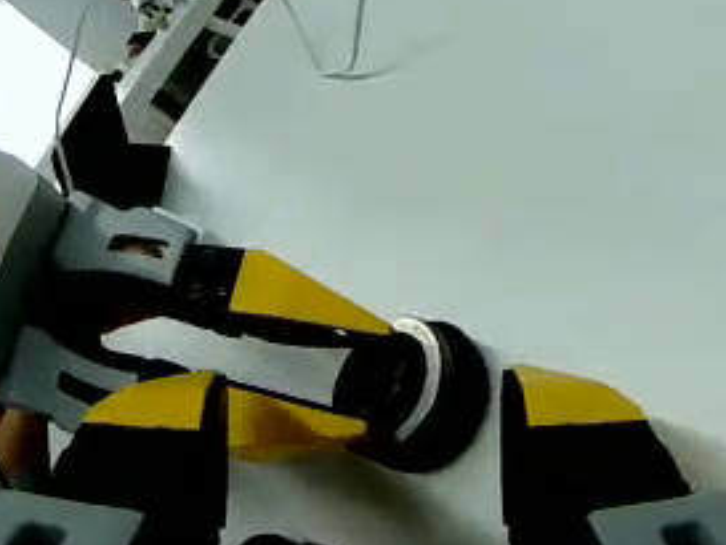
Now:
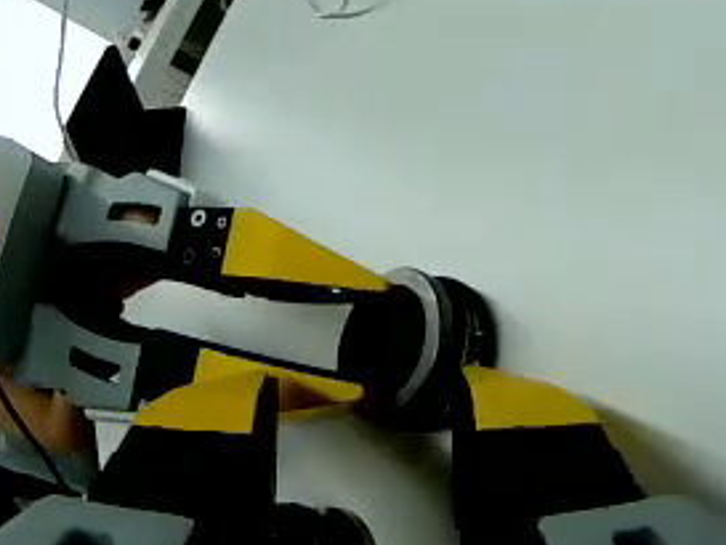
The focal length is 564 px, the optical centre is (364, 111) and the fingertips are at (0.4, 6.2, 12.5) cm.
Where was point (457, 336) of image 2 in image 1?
[457, 382]
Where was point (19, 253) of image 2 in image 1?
[14, 272]
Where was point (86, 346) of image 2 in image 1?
[78, 372]
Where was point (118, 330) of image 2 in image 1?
[113, 359]
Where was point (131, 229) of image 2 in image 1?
[133, 261]
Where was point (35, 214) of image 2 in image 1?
[34, 235]
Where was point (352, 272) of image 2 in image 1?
[358, 316]
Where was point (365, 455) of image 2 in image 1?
[347, 494]
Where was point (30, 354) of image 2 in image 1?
[14, 373]
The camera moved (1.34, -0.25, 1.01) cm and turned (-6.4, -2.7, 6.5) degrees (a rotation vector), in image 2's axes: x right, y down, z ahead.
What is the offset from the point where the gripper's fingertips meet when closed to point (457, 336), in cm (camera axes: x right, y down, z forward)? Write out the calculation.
Match in image 1: (457, 382)
Lens distortion: too large to triangulate
Estimated depth: about 12.3 cm
Right of the camera: about 2.2 cm
Down from the camera: about 5.3 cm
From the fingertips = (right, down, depth) - fingertips = (2.2, 5.3, 12.3) - (0.4, 6.2, 12.5) = (1.8, -0.9, -0.2) cm
If I closed now, would that point be between the fingertips? yes
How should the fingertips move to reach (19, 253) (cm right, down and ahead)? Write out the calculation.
Match in image 1: (14, 272)
Lens distortion: too large to triangulate
Estimated depth: about 14.9 cm
Right of the camera: about -10.8 cm
Down from the camera: about 4.5 cm
From the fingertips = (right, down, depth) - fingertips = (-10.8, 4.5, 14.9) - (0.4, 6.2, 12.5) = (-11.2, -1.7, 2.4) cm
If I closed now, would that point be between the fingertips? no
